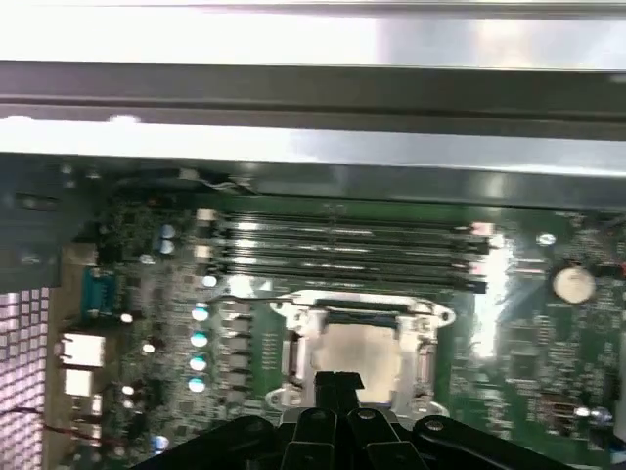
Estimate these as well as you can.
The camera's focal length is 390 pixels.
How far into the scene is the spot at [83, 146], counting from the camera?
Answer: 3.1 in
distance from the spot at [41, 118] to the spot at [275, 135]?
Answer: 2.0 in
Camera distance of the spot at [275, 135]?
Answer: 3.0 in
